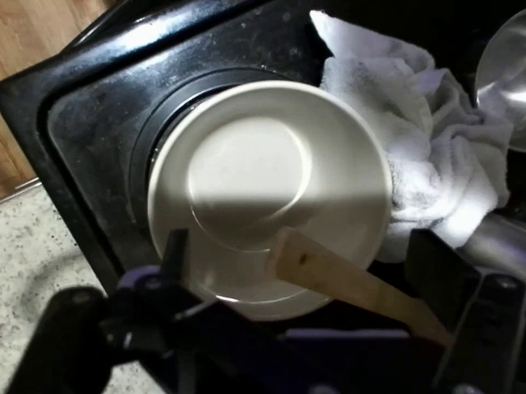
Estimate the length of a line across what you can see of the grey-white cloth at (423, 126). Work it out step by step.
Real size ~ 16.0 cm
Endpoints: (393, 38), (463, 244)
Size in pixels = sqrt((463 - 393)**2 + (244 - 38)**2) = 218 px
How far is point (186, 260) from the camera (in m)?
0.139
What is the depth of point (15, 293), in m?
0.386
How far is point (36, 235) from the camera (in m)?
0.377
